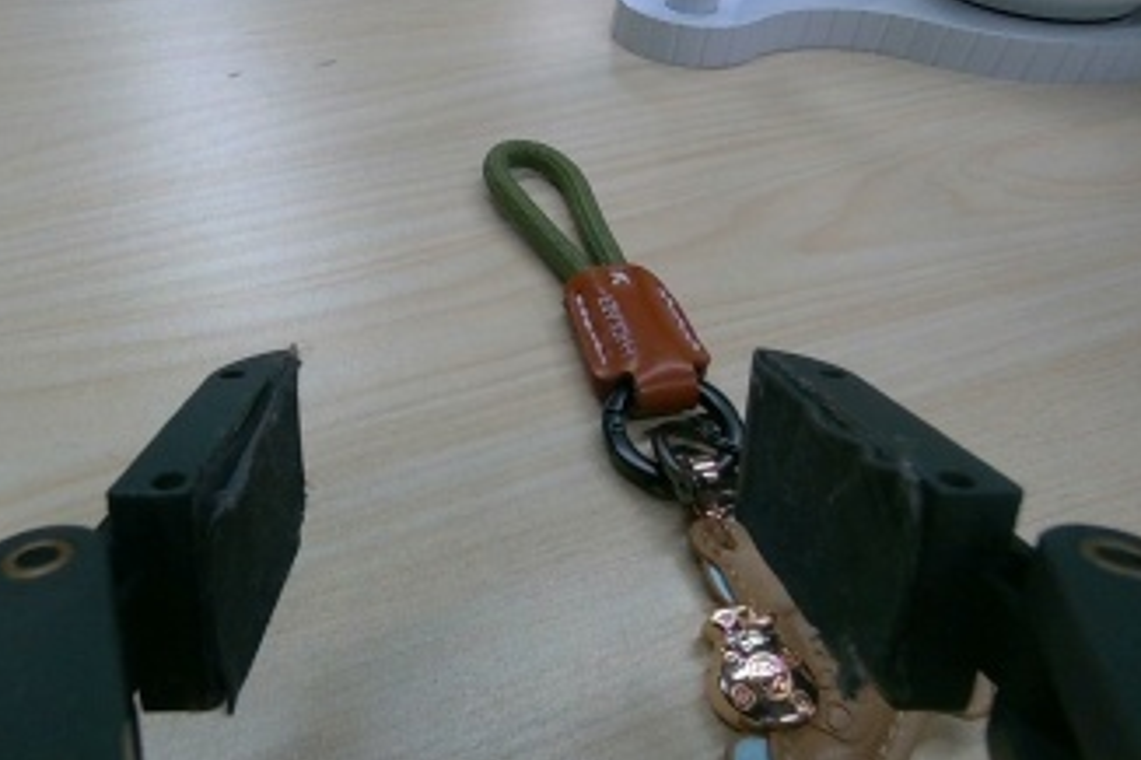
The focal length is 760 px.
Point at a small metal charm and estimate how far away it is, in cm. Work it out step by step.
Location: (764, 702)
Edge pixels: (710, 670), (808, 665)
Apparent span = √((808 - 710)² + (670 - 665)²) = 98 px
Real span ≈ 1.5 cm
Distance from the camera = focal length · real span / apparent span = 760 · 1.5 / 98 = 11.6 cm
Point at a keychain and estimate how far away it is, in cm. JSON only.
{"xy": [810, 723], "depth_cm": 11.0}
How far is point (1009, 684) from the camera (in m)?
0.064
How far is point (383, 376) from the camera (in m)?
0.165
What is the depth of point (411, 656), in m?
0.120
